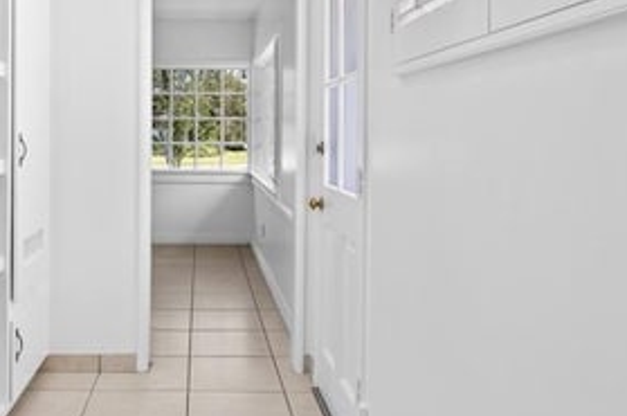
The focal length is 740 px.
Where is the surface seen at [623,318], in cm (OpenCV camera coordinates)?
(42, 14, 111)

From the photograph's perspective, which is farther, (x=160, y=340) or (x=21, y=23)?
(x=160, y=340)

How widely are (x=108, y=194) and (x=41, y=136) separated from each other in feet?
1.54

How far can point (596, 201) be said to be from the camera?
1.15 m

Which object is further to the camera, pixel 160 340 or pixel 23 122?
pixel 160 340

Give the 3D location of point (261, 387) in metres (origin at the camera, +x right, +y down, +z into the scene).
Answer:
(-0.26, 0.82, 3.55)

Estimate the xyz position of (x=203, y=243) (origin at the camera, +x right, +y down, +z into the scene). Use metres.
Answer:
(-1.10, 0.34, 7.30)

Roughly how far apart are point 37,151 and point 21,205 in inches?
13.3

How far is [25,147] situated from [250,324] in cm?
204

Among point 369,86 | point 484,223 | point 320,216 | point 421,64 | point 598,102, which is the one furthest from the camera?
point 320,216

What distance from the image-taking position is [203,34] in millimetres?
7187

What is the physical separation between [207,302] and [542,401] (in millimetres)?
3923

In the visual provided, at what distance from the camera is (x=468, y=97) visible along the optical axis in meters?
1.63

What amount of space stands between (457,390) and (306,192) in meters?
2.00

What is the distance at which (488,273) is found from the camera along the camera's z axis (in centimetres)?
156

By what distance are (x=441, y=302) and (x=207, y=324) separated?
2.92 m

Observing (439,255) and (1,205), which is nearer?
(439,255)

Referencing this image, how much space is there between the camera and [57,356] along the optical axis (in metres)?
3.60

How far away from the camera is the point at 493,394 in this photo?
1.56 m

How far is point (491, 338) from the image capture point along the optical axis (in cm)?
156

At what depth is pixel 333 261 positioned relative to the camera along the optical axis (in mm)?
3234

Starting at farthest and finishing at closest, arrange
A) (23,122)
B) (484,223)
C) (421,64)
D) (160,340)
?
(160,340)
(23,122)
(421,64)
(484,223)

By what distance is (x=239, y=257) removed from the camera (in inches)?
267
